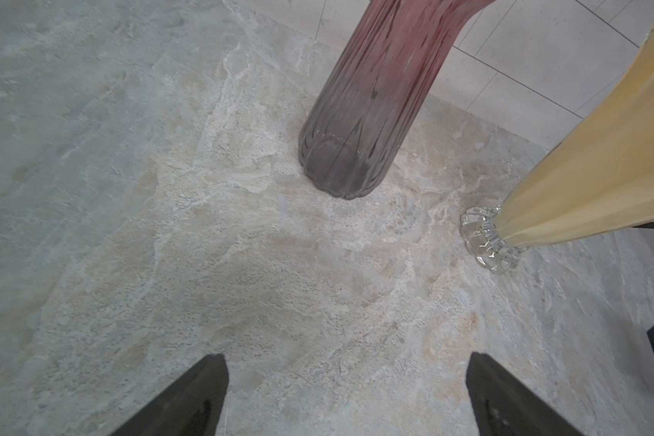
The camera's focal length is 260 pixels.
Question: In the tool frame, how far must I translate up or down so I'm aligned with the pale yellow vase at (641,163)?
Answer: 1.3 in up

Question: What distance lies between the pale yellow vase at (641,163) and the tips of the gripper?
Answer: 9.7 in

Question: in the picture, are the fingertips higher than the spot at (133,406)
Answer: yes

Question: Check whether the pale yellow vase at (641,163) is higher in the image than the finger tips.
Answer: yes

